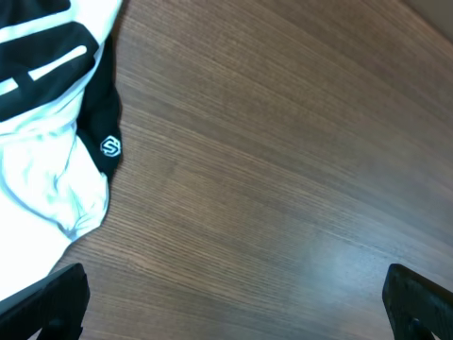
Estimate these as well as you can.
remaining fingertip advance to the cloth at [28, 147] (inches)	5.1
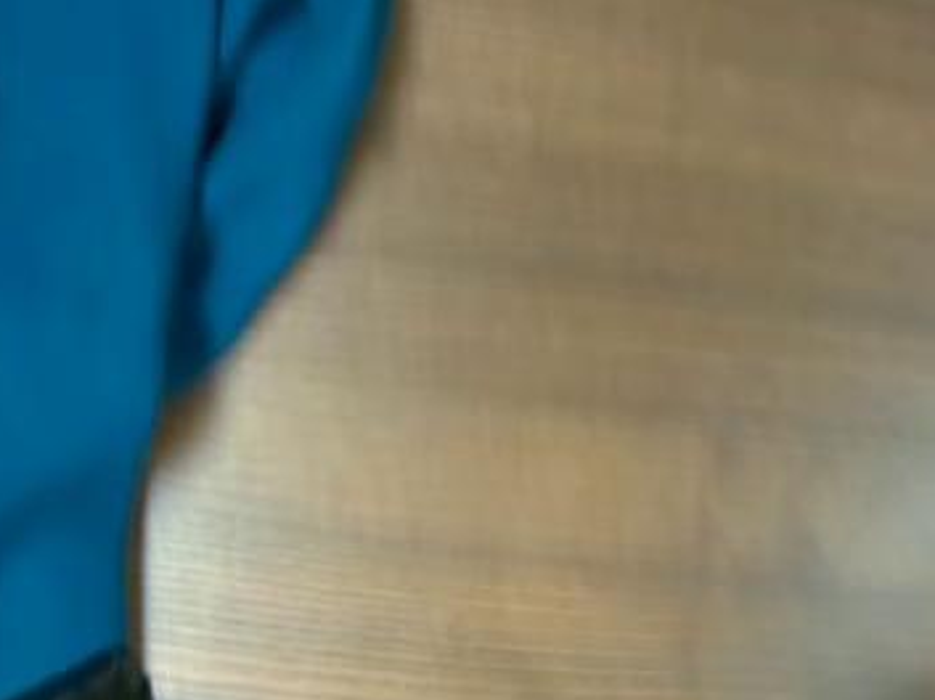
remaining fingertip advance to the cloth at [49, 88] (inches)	7.1
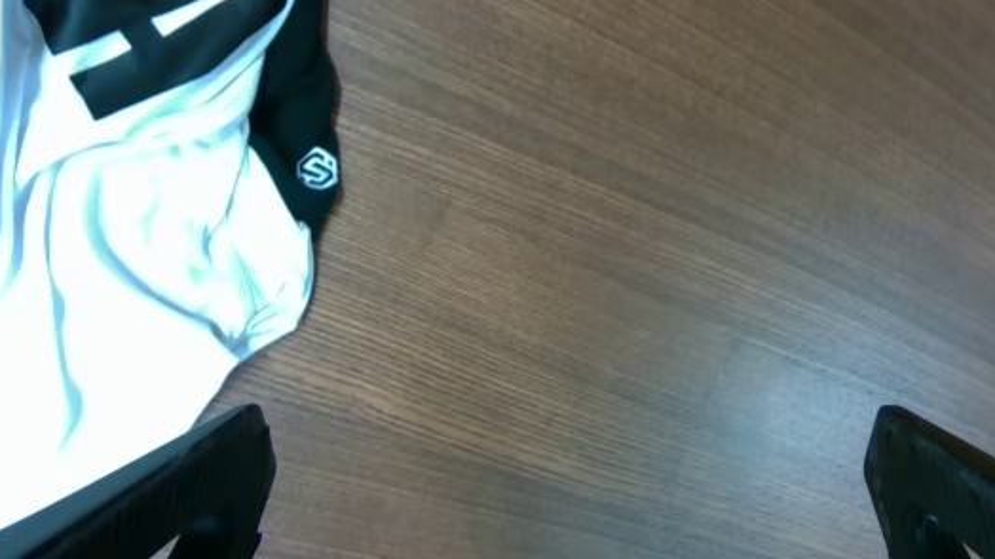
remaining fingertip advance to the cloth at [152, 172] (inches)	5.1
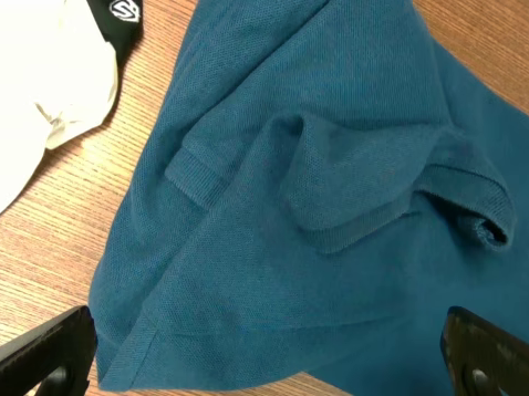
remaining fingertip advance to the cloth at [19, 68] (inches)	4.6
